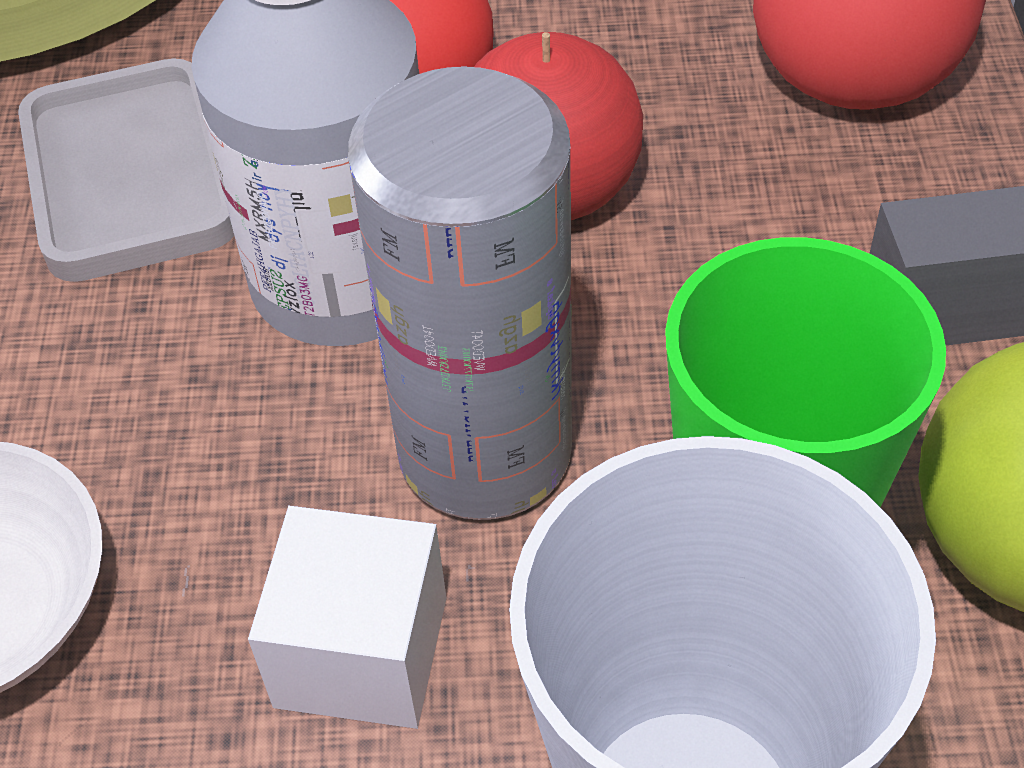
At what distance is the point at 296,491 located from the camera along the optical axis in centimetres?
45.9

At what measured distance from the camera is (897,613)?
31.6 cm

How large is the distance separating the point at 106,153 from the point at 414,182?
237 millimetres

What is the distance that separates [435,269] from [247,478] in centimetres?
13.3

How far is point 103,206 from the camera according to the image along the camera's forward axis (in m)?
0.530

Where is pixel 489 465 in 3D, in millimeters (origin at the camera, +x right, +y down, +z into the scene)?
(-6, 23, 423)

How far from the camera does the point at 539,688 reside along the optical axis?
0.296 metres

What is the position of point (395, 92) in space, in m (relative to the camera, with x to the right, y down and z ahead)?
(-0.028, -0.071, 0.367)

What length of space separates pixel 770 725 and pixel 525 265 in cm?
13.6

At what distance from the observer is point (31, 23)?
579mm

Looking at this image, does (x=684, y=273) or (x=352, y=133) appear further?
(x=684, y=273)

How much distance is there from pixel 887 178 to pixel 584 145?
4.69 inches

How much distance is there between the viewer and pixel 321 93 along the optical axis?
41.5cm

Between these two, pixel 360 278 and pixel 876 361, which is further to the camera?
pixel 360 278

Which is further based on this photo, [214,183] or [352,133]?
[214,183]

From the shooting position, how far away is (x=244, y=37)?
41.3cm

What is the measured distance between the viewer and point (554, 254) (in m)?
0.371
